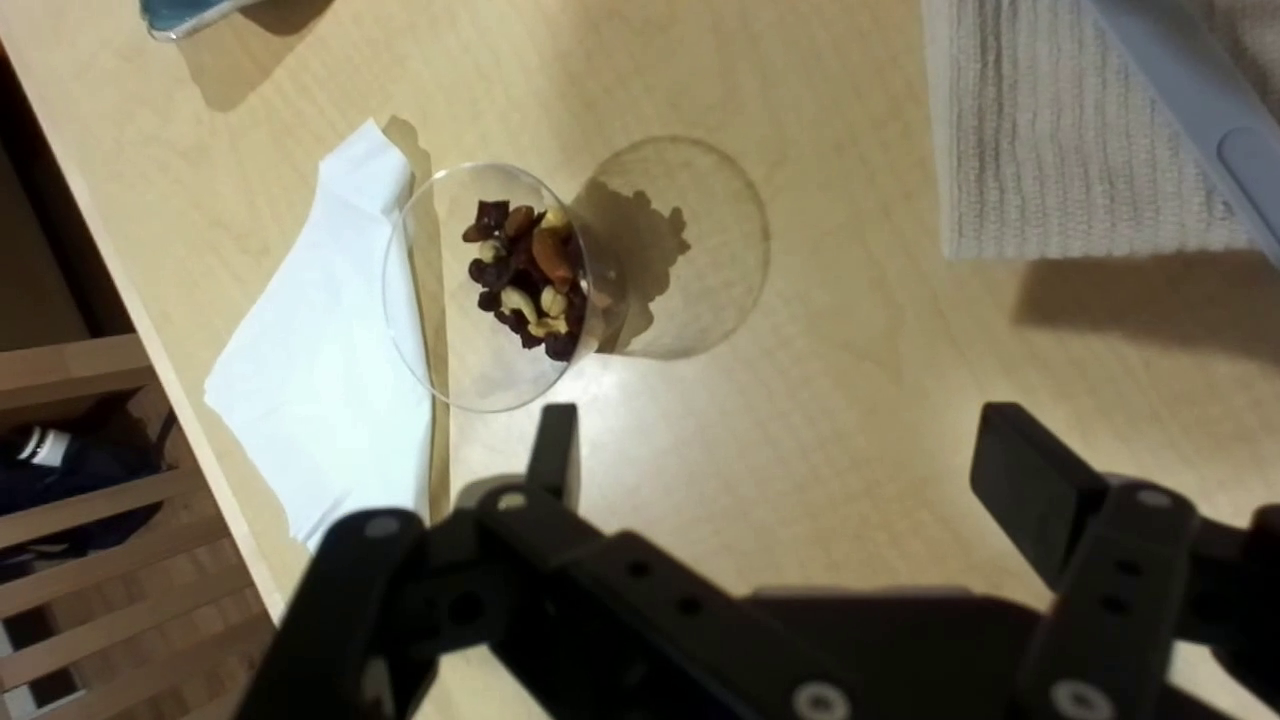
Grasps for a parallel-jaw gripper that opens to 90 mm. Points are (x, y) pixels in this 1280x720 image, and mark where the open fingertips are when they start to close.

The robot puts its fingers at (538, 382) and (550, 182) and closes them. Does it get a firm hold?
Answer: Yes

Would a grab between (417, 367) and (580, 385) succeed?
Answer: No

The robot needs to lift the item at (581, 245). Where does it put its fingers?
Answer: [[555, 383], [556, 182]]

